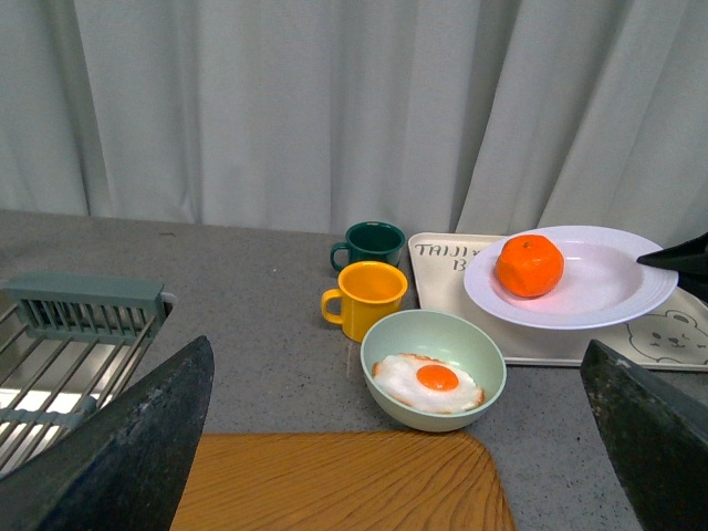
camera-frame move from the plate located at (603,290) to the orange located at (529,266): 80 mm left, 28 mm up and 11 mm forward
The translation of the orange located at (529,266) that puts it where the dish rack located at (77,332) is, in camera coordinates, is 562 mm left, 86 mm down and 64 mm forward.
